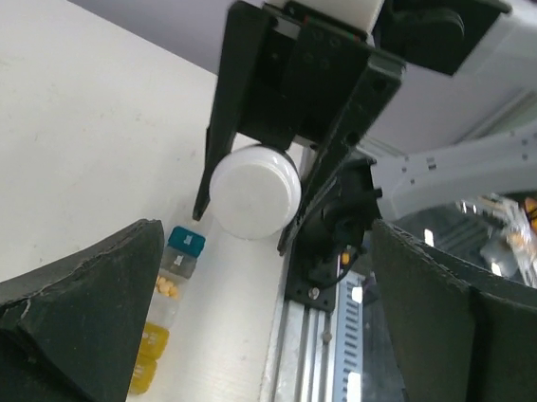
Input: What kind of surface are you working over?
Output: A pale, smooth tabletop.
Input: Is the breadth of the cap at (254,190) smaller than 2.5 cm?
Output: No
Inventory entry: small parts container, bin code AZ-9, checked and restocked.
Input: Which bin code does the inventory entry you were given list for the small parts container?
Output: The bin code listed is AZ-9.
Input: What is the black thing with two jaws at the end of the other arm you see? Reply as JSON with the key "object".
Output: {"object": "robot gripper"}
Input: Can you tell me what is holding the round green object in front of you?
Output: It's white, held by a black gripper.
